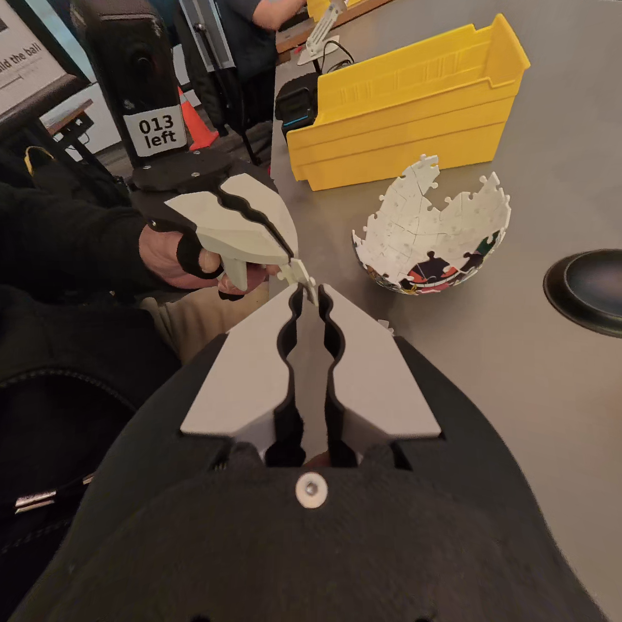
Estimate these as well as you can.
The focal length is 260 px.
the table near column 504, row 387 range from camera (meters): 0.205
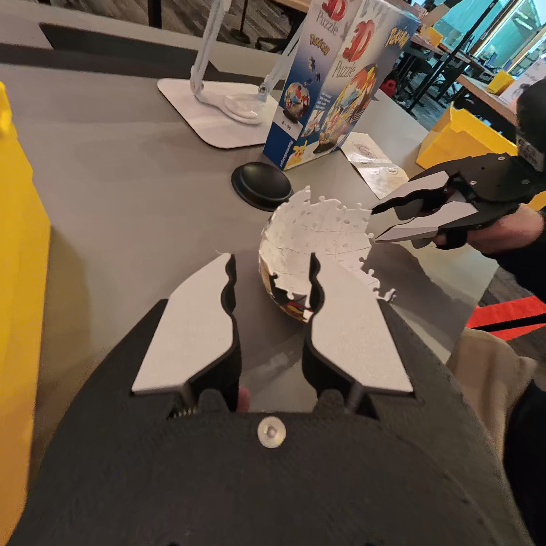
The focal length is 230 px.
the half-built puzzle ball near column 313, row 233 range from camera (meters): 0.235
